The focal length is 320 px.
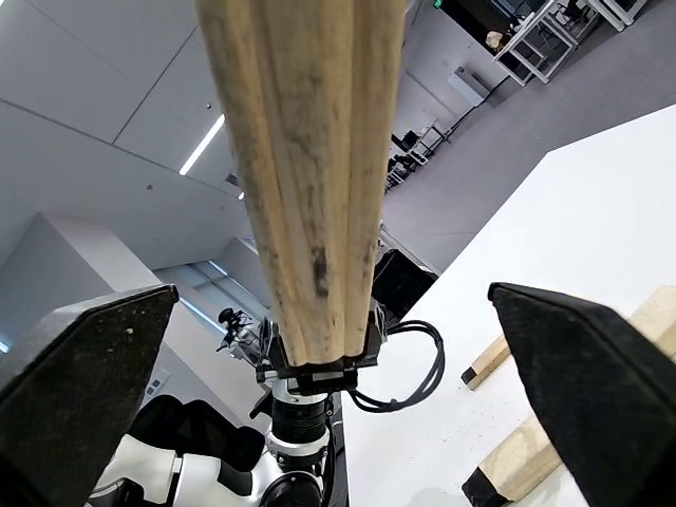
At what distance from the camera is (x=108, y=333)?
0.226 feet

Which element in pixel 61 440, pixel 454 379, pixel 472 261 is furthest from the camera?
pixel 472 261

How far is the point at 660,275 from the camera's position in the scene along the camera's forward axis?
291mm

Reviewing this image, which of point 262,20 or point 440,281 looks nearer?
point 262,20

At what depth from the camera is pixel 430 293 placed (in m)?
0.738

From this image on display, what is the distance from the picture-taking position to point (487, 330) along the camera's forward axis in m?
0.457

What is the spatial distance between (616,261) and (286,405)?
1.258 feet

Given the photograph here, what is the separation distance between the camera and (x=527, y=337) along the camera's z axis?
7.8 centimetres

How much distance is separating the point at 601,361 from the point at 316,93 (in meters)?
0.084

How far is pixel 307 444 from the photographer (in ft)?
1.112

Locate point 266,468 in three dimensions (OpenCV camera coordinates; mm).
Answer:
(-76, 218, 359)

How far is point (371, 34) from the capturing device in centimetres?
6.4

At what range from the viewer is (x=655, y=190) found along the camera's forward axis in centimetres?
36.5

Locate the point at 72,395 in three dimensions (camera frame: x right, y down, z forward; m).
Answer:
(-0.048, 0.022, 0.058)

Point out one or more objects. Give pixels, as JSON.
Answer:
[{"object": "leg", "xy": [312, 180]}]

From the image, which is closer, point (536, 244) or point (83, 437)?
point (83, 437)

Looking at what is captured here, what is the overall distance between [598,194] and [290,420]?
1.663 ft

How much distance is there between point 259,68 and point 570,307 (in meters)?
0.091
